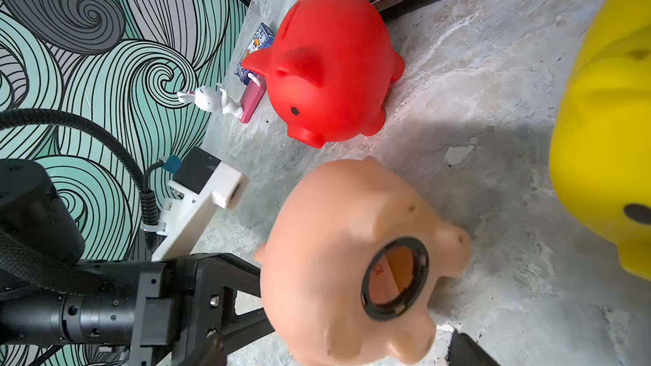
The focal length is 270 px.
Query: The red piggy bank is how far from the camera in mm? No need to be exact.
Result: 194mm
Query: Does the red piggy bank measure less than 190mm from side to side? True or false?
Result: True
